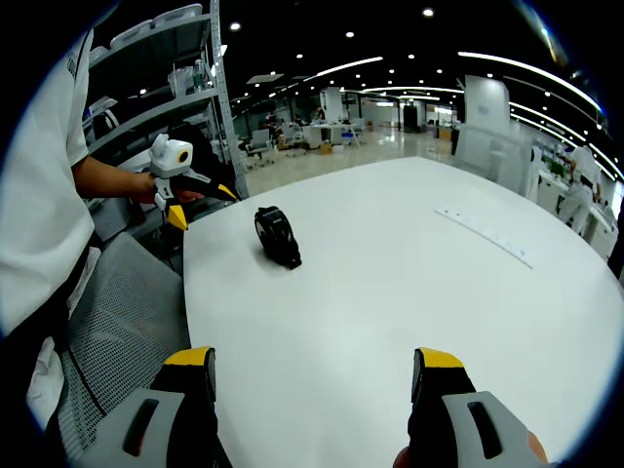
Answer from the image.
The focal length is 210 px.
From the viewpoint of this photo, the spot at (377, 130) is 5061 millimeters away.
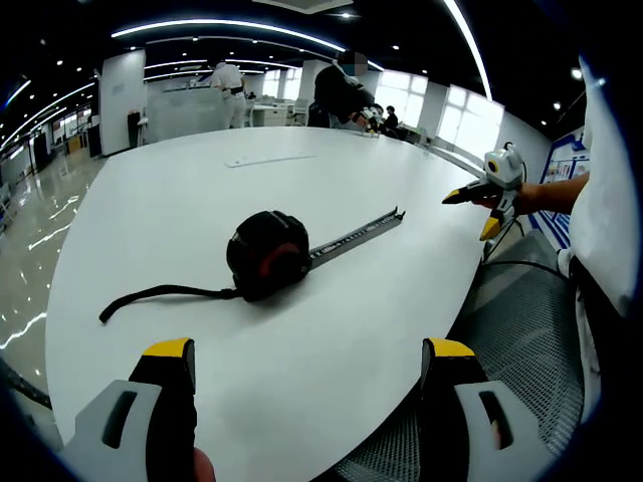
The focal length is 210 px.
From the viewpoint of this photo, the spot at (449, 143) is 3974 millimeters away.
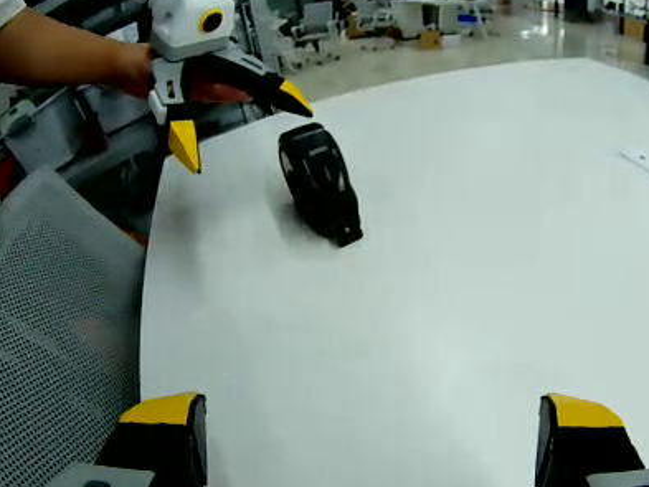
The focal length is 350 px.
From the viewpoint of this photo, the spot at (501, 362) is 186 millimeters away.
